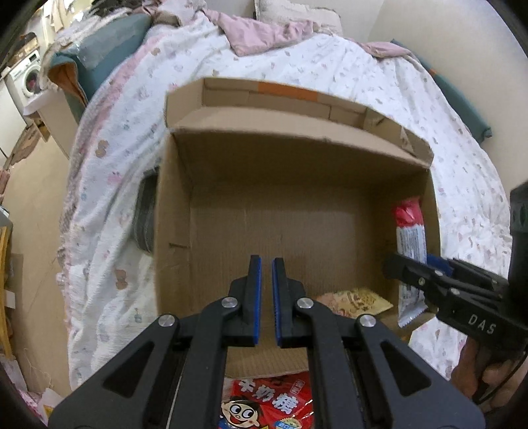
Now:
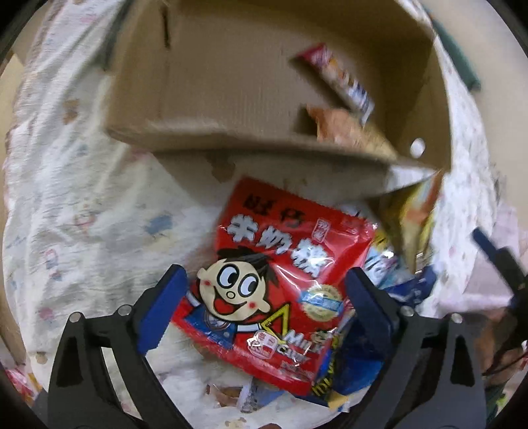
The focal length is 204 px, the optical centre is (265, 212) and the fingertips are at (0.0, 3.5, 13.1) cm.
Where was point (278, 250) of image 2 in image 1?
[263, 400]
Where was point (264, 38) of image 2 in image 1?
[265, 226]
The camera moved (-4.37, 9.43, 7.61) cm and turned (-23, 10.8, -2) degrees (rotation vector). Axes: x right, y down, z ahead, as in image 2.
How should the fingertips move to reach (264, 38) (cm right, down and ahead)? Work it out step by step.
Match in image 1: (265, 226)
Lens distortion: too large to triangulate
Depth by eye ≈ 14.5 cm
Right of the camera ≈ -0.1 cm
Down from the camera ≈ -17.0 cm
Offset = (right, down, depth) − fingertips = (-0.1, -17.0, 14.5) − (0.0, 3.5, 13.1) = (-0.1, -20.5, 1.4) cm
If I closed now, would that point be between the fingertips? no
